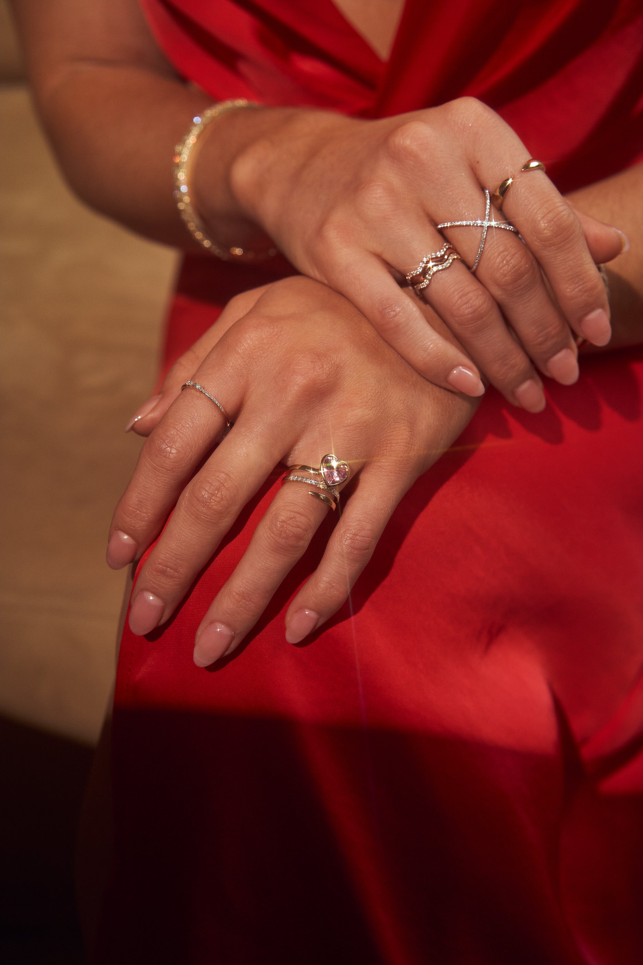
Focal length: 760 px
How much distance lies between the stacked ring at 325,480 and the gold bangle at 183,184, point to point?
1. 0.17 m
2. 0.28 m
1
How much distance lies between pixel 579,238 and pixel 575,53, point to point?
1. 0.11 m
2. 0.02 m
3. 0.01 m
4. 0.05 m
1
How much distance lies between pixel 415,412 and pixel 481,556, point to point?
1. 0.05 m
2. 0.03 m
1
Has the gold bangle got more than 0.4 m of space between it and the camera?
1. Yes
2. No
2
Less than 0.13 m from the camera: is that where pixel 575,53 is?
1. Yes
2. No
2
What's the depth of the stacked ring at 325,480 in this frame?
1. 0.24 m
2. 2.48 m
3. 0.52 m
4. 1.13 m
1
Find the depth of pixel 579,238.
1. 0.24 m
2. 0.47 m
1
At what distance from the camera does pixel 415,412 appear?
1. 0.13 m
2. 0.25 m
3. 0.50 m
2
